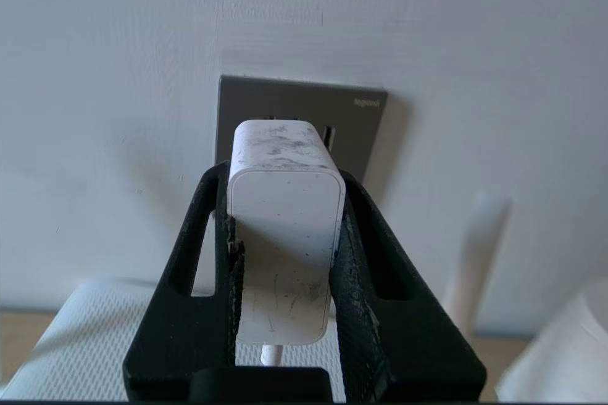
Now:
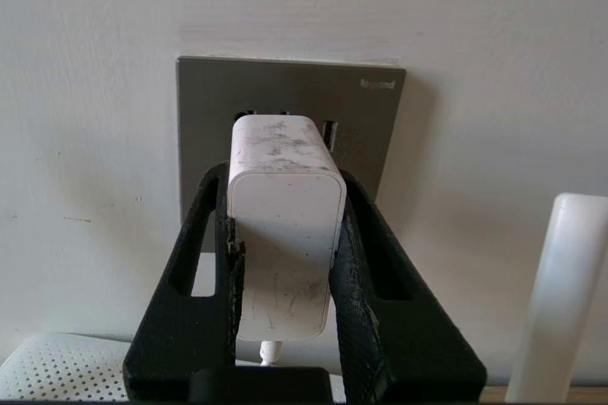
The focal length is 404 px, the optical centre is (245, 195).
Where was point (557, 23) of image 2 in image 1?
[502, 63]
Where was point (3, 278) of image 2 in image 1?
[70, 234]
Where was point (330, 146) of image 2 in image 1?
[329, 147]
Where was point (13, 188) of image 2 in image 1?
[85, 166]
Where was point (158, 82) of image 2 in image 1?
[203, 93]
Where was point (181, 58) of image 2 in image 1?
[222, 77]
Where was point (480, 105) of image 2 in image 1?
[443, 120]
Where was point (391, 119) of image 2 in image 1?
[376, 129]
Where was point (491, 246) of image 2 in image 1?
[449, 226]
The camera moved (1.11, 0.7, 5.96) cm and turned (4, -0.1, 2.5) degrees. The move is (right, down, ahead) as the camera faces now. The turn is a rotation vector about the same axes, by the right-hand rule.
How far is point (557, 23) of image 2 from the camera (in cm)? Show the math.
Match in image 1: (502, 63)
Lens distortion: small
With the camera's turn undone = (502, 63) rotated by (-4, 0.1, -2.5) degrees = (492, 83)
Shift in x = 492 - 557 = -65 px
Pixels from centre = 492 - 245 = 247 px
Depth = (focal length × move right - pixels from centre × move ahead) / shift = (404 × 1.11 - 247 × 5.96) / (-65) = (448.44 - 1472.12) / (-65) = -1023.68 / (-65) = 15.7 cm
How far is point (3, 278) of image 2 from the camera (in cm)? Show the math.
Match in image 1: (70, 234)
Lens distortion: small
With the camera's turn undone = (70, 234) rotated by (-4, 0.1, -2.5) degrees = (72, 270)
Shift in x = 72 - 3 = 69 px
Pixels from centre = 72 - 245 = -173 px
Depth = (focal length × move right - pixels from centre × move ahead) / shift = (404 × 1.11 - (-173) × 5.96) / 69 = (448.44 - (-1031.08)) / 69 = 1479.52 / 69 = 21.4 cm
